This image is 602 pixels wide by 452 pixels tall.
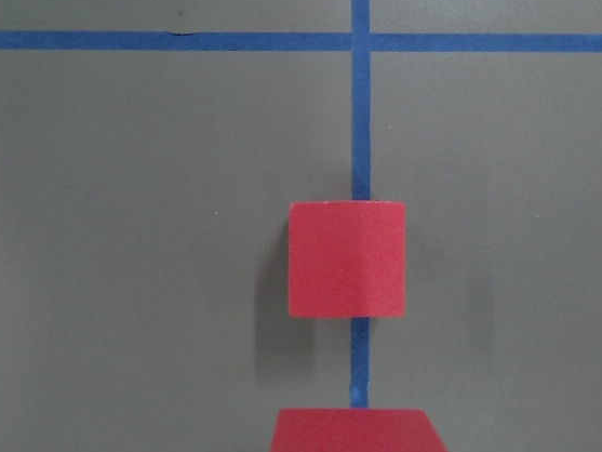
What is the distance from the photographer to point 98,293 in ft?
0.868

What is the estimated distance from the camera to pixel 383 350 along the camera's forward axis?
0.859ft

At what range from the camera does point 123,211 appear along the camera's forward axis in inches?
10.44

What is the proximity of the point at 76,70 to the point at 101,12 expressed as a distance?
1.34 inches

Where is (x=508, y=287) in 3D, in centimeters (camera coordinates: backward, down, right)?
(-26.2, 3.2, 11.0)

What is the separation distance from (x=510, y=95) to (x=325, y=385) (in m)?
0.183

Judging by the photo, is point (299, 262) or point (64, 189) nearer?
point (299, 262)

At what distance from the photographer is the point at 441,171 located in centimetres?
26.4

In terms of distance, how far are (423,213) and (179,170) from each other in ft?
0.430

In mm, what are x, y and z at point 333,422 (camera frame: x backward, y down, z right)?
(-161, 63, 10)

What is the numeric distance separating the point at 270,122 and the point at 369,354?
0.133m

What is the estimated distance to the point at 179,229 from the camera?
0.265 metres

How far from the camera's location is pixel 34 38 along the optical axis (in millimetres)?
267

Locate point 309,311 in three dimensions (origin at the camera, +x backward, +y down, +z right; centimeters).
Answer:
(-21.3, 3.7, 0.4)

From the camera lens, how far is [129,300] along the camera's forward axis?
26.4 cm

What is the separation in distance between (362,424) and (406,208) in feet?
0.432

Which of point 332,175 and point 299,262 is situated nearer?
point 299,262

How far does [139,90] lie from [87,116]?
0.031 m

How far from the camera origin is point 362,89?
0.869ft

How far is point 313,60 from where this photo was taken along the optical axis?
10.45 inches

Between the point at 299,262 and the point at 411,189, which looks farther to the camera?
the point at 411,189
